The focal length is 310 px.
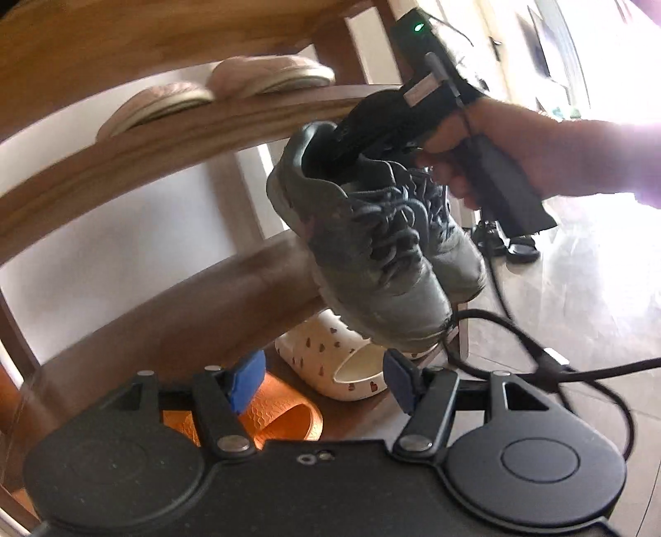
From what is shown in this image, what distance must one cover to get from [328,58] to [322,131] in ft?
0.96

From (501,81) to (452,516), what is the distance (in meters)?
1.95

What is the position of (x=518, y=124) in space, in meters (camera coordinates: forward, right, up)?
(0.164, 0.132, 0.112)

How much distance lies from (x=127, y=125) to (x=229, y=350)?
0.662 feet

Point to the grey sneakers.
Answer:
(372,256)

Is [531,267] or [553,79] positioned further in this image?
[553,79]

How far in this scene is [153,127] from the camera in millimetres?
163

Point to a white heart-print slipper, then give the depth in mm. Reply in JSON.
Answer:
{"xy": [331, 364], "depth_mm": 389}

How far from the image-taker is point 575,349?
0.45 meters

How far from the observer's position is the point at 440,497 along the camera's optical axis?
45 mm

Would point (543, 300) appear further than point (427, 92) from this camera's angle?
Yes

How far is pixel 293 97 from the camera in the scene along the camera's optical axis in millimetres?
221

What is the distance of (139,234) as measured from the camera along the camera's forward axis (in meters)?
0.46

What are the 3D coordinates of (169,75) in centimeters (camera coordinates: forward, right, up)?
(43.5, -31.2, 40.8)

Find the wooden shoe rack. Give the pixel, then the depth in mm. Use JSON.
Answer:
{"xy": [174, 136], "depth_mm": 177}

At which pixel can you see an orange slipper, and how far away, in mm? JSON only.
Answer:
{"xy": [281, 417], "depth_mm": 355}

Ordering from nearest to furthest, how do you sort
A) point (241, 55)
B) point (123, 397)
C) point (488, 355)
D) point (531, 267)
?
point (123, 397), point (241, 55), point (488, 355), point (531, 267)

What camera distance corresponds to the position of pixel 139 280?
478 millimetres

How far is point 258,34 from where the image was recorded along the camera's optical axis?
1.140 ft

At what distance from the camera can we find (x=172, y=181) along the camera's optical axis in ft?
1.58

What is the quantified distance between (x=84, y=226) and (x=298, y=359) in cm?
43.3
